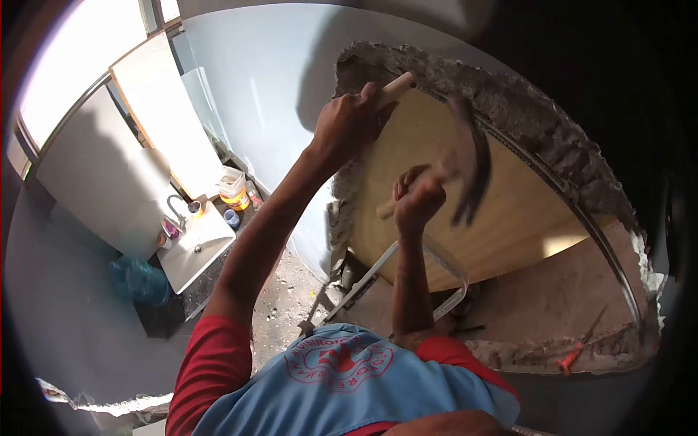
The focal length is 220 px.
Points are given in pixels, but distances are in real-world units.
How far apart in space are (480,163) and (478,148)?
0.014 meters

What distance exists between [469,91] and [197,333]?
484mm

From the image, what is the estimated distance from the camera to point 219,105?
84.3 centimetres

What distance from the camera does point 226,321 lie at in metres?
0.233

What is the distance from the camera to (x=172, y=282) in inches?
39.63

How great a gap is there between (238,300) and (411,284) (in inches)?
11.18

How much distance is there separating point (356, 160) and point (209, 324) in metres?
0.514

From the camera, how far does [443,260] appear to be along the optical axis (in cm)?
53.9

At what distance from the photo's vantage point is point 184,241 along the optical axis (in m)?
1.188

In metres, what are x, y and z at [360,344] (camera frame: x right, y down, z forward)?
(0.037, 0.240, 0.405)

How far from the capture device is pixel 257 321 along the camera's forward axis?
175.4cm

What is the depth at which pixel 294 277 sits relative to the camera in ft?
6.578

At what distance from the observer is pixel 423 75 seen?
26.9 cm

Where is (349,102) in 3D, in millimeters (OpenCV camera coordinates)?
(10, -154, 252)

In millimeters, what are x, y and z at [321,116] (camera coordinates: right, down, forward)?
(-27, -151, 283)

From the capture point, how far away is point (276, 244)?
297mm

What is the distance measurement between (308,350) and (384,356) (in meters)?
0.127
